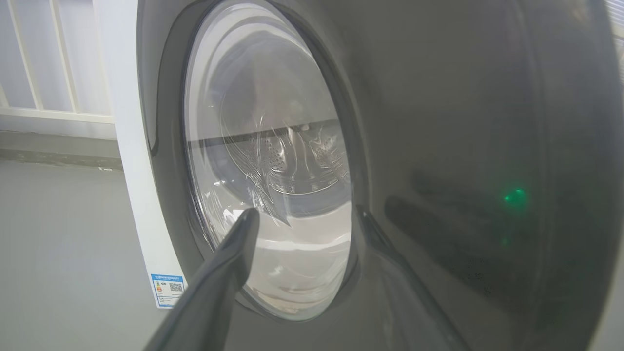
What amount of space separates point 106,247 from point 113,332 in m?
0.306

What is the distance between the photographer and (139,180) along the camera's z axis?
15.71 inches

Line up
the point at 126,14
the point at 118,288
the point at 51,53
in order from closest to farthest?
the point at 126,14 → the point at 118,288 → the point at 51,53

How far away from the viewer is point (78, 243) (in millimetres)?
698

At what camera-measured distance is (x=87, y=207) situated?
850 mm

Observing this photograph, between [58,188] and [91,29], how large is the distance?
634 mm

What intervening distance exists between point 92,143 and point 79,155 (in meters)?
0.099

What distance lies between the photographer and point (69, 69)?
885 mm

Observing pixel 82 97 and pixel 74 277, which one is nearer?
pixel 74 277

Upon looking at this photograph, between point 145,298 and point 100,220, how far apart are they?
0.418m

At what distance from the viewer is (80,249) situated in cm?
67.9

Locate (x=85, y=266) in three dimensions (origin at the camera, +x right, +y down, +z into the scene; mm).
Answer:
(-621, 263, 632)

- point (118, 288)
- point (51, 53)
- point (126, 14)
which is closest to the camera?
point (126, 14)

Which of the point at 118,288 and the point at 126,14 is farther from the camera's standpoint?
the point at 118,288

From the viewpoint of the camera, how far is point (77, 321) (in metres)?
0.499

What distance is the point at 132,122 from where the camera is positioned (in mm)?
357

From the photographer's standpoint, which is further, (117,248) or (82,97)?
(82,97)

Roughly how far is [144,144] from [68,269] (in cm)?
55.7

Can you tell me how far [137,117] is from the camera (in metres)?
0.355

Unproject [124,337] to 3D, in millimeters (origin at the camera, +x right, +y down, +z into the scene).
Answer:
(-399, 355, 488)

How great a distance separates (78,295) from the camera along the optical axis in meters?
0.555

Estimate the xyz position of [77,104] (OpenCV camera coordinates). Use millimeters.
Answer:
(-970, -276, 951)

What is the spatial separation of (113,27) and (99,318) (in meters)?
0.604
